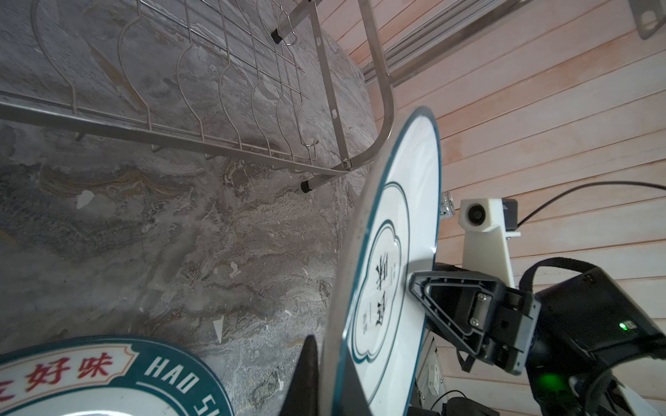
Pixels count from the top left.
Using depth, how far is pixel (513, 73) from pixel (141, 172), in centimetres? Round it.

Looks like 76 cm.

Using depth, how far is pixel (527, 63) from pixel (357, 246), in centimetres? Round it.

Looks like 74 cm.

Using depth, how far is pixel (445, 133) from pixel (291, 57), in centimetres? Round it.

Looks like 46 cm.

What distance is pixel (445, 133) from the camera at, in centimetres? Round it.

About 65 cm.

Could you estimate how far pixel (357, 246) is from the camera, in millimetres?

It's about 76 mm away.

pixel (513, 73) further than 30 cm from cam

Yes.

